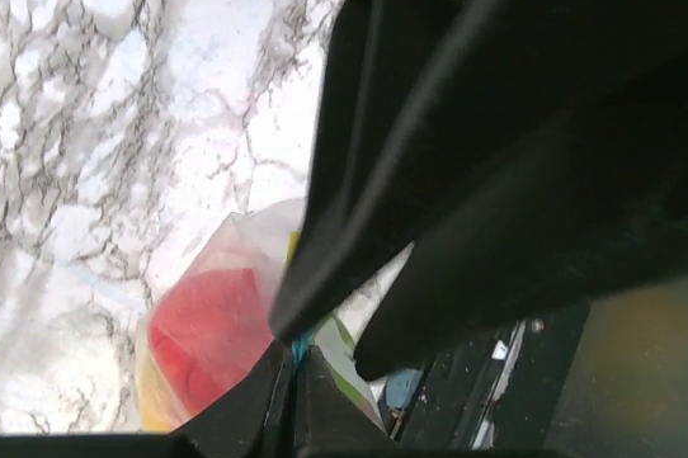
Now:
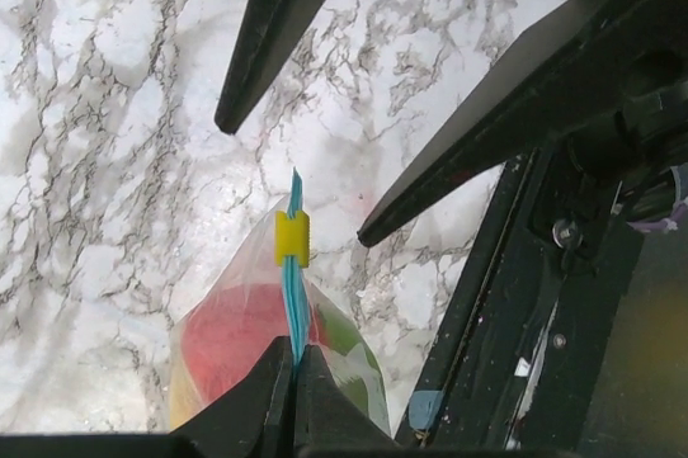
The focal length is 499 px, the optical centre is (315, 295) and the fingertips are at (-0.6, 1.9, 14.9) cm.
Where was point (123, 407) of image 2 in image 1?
[95, 376]
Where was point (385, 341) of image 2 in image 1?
[365, 317]
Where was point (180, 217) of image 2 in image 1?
[161, 181]
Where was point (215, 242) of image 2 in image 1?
[197, 209]
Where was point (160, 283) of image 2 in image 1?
[138, 248]
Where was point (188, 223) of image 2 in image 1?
[169, 188]
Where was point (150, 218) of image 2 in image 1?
[129, 180]
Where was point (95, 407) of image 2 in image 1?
[66, 375]
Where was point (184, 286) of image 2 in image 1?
[163, 252]
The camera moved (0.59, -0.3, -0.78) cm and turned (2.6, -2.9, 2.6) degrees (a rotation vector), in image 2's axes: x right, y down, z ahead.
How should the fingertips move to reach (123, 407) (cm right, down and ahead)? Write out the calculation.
Same point in image 1: (95, 376)
Lens distortion: small
Without the rotation = (95, 376) rotated by (-2.6, 2.9, -2.6) degrees = (127, 407)
Shift in x = 127 - 123 = 4 px, too small to triangulate
Depth ≈ 35.2 cm
Right of the camera = (x - centre x) · depth / focal length = (123 - 315) · 35.2 / 499 = -13.5 cm
Down from the camera = (y - centre y) · depth / focal length = (407 - 295) · 35.2 / 499 = 7.9 cm
From the fingertips = (right, down, depth) - fingertips = (-13.5, 7.9, 35.2) - (-0.6, 1.9, 14.9) = (-12.9, 6.0, 20.3) cm
Between the fingers? no
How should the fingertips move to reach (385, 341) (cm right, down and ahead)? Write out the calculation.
Same point in image 1: (365, 317)
Lens distortion: small
Without the rotation = (365, 317) rotated by (-2.6, 2.9, -2.6) degrees = (392, 337)
Shift in x = 392 - 385 = 7 px, too small to triangulate
Depth ≈ 40.1 cm
Right of the camera = (x - centre x) · depth / focal length = (385 - 315) · 40.1 / 499 = 5.6 cm
Down from the camera = (y - centre y) · depth / focal length = (341 - 295) · 40.1 / 499 = 3.7 cm
From the fingertips = (right, down, depth) - fingertips = (5.6, 3.7, 40.1) - (-0.6, 1.9, 14.9) = (6.2, 1.8, 25.2) cm
Between the fingers? no
